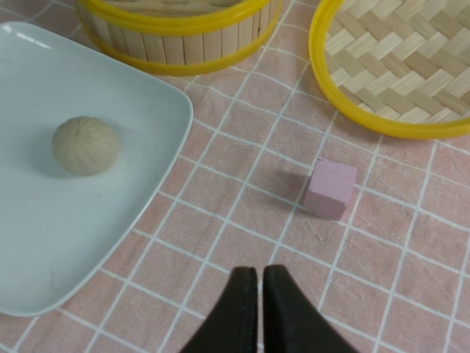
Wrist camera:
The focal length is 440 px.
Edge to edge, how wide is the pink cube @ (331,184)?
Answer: 3.4cm
